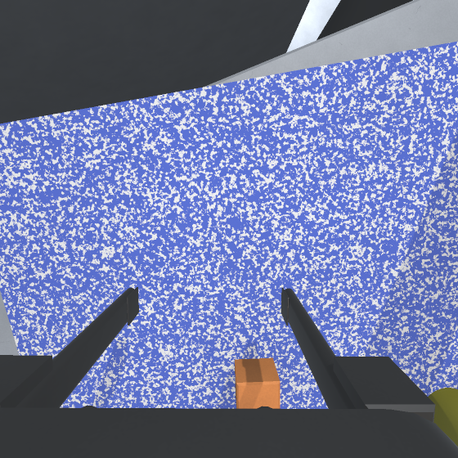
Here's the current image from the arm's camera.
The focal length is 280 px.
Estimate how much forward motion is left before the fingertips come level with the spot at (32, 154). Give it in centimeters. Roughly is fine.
2

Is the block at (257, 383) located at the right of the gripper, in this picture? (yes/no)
yes

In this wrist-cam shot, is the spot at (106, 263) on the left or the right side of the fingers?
left

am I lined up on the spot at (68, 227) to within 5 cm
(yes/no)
no

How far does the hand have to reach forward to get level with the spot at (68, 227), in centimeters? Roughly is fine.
2

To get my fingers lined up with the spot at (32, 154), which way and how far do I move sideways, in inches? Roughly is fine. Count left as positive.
4

